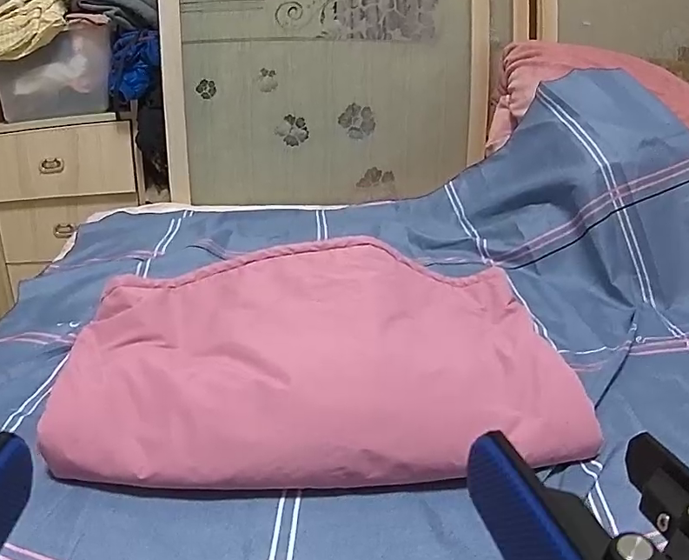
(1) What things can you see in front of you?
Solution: I can see folded pink fabric, a bed with a blue cover, a chest of drawers, a clear plastic bin and a panel with flower-like markings.
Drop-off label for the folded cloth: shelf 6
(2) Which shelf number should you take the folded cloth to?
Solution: Shelf 6
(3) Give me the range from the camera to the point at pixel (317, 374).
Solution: Approximately 49.4 centimetres
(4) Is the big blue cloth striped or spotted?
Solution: Striped
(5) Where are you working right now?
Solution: I'm in what looks like a bedroom, over a bed.
